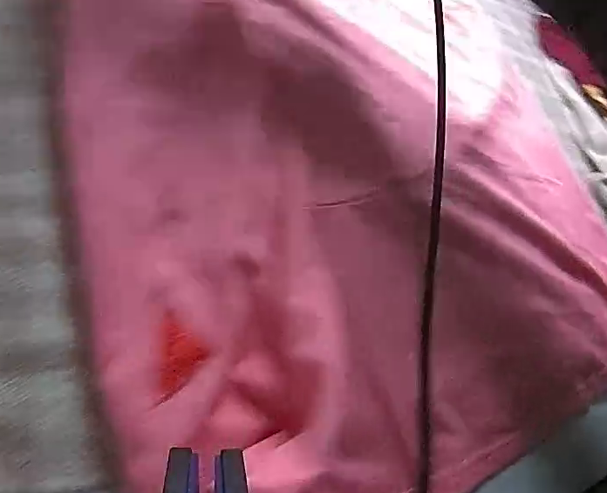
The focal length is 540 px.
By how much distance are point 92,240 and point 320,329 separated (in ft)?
0.286

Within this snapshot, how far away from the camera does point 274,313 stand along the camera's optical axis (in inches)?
7.37

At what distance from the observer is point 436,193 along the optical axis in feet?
0.826

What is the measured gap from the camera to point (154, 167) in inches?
7.73

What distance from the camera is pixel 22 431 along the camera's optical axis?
14.1 cm

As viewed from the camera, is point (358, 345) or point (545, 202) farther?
point (545, 202)

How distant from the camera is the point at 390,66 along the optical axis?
293mm

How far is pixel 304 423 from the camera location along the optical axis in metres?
0.174

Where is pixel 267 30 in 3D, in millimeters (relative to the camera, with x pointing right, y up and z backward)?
(-15, 111, -257)

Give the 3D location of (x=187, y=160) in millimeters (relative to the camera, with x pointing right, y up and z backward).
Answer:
(-44, 34, -204)

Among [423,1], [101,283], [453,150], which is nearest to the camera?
[101,283]

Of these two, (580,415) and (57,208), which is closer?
(57,208)

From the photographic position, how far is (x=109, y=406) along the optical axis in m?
0.155

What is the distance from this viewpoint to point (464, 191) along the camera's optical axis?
0.265m

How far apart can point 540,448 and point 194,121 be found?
8.67 inches

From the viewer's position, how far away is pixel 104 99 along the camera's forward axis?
201 millimetres

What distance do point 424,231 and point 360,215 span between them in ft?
0.110

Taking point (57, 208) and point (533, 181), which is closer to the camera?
point (57, 208)

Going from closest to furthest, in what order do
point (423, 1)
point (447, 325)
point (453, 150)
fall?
1. point (447, 325)
2. point (453, 150)
3. point (423, 1)

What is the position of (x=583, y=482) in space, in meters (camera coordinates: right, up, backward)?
(0.158, -0.119, -0.242)

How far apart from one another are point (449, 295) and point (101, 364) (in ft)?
0.489

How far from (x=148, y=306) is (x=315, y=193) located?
0.086m

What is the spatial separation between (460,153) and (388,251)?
0.300 ft
